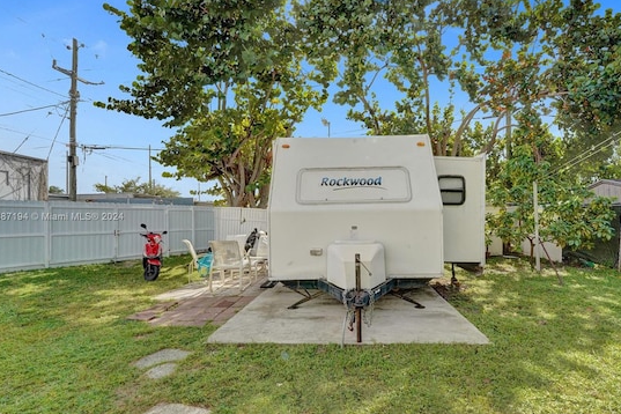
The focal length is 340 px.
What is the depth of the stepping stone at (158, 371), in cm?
322.3
